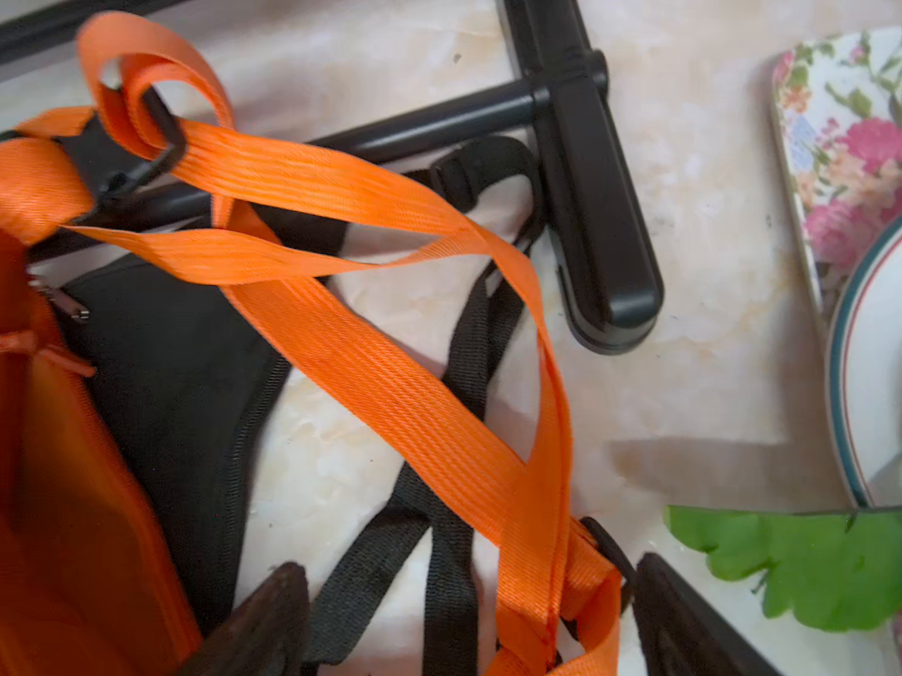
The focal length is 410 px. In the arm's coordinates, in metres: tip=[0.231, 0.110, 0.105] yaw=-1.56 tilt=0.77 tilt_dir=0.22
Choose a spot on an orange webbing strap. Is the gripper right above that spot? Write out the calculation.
Orange webbing strap: at (512, 497)
Where the gripper would land: (507, 540)
Error right in the image ≈ 0.001 m
Error up in the image ≈ 0.015 m
Image right, in the arm's axes = (cos(yaw), sin(yaw)) = (cos(-1.56), sin(-1.56)) = (0.011, -1.000)
Image up, in the arm's axes = (-sin(yaw), cos(yaw)) = (1.000, 0.011)
Move = error right × image right + error up × image up = 0.001 × (0.011, -1.000) + 0.015 × (1.000, 0.011) = (0.015, -0.001) m
Target = tip + move = (0.231, 0.110) + (0.015, -0.001) = (0.246, 0.109) m
Distance to move = √(0.015² + (-0.001)²) = 0.015 m
Lined up (within 0.02 m)? 0.015 < 0.02, so yes
